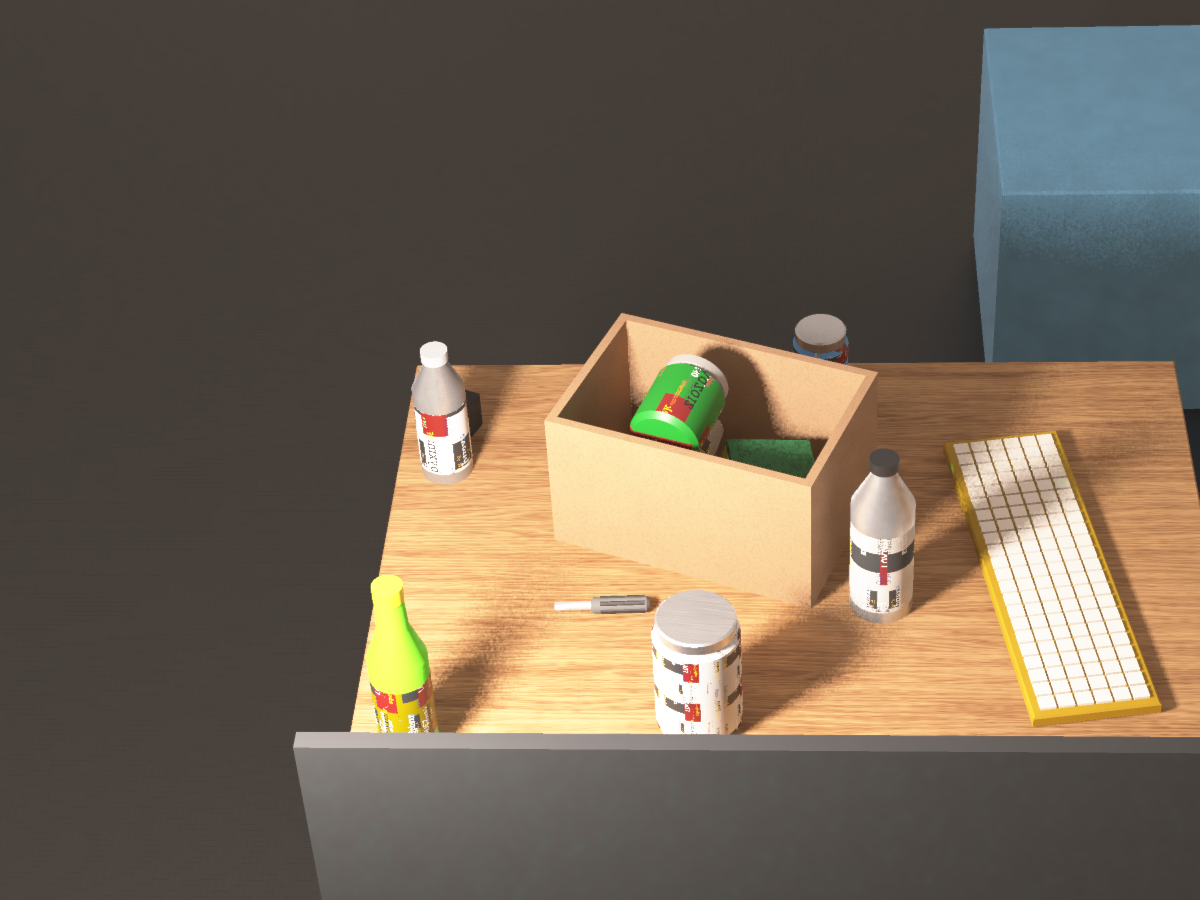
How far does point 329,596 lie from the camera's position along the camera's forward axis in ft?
12.527

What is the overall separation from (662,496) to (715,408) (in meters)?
0.109

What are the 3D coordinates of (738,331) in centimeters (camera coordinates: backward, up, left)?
(-426.2, 19.8, -23.1)

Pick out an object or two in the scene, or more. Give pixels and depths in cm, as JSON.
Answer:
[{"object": "keyboard", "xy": [1049, 581], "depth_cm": 268.5}, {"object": "jar", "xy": [697, 664], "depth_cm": 247.0}]

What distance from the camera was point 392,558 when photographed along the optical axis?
2.792 metres

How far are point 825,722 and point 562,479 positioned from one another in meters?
0.398

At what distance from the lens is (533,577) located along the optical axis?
9.044ft

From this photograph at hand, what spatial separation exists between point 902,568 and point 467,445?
1.749 ft

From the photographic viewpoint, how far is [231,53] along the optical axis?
5.035 m

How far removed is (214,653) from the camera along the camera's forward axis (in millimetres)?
3738

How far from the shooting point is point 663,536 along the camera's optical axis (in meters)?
2.724

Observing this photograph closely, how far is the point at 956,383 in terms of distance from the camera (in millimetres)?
2972

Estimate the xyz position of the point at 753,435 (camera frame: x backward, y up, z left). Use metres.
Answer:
(-2.844, 0.016, -0.171)

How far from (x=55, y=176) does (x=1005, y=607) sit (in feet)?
8.542

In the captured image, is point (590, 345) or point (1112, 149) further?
point (590, 345)

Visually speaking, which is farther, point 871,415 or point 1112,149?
point 1112,149

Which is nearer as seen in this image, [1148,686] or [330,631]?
[1148,686]

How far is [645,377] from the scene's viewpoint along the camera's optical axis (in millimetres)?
2860
